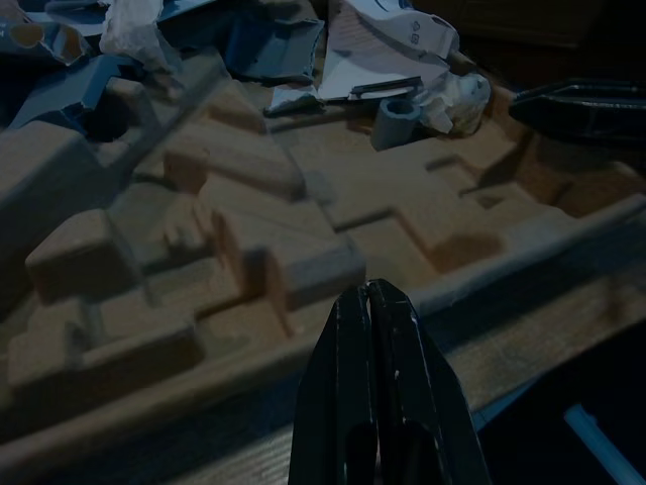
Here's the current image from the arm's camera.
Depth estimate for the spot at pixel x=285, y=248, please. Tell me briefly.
180 mm.
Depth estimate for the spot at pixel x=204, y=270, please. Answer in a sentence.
It's about 200 mm away.
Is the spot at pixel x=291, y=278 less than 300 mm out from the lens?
yes
